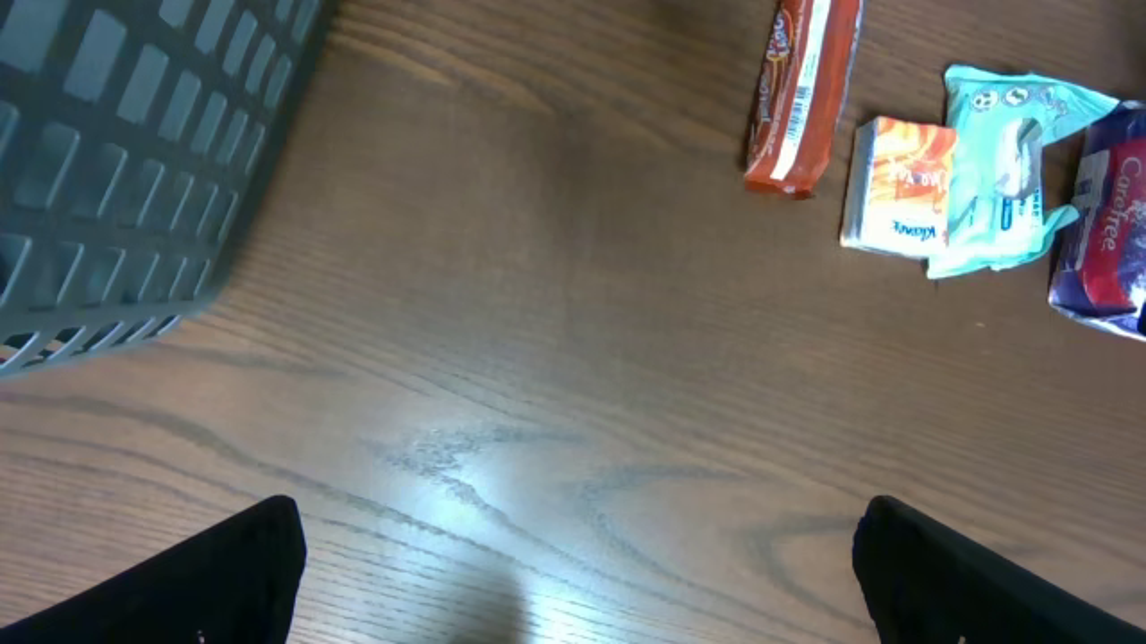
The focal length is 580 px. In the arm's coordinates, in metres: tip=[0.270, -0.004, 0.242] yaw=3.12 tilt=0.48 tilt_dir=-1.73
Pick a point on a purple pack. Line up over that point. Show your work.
Purple pack: pixel (1100, 278)
Where the gripper would land: (544, 386)
Error right in the picture ≈ 0.311 m
Error up in the picture ≈ 0.067 m
Picture right, in the arm's axes = (cos(yaw), sin(yaw)) = (cos(3.12), sin(3.12)) = (-1.000, 0.022)
Picture up, in the arm's axes = (-sin(yaw), cos(yaw)) = (-0.022, -1.000)
Move = error right × picture right + error up × picture up = 0.311 × (-1.000, 0.022) + 0.067 × (-0.022, -1.000) = (-0.312, -0.060) m
Goal = tip + move = (0.270, -0.004) + (-0.312, -0.060) = (-0.042, -0.064) m
Distance to move = √((-0.312)² + (-0.060)²) = 0.318 m
Lined up to begin with (within 0.02 m)? 0.318 ≥ 0.02, so no
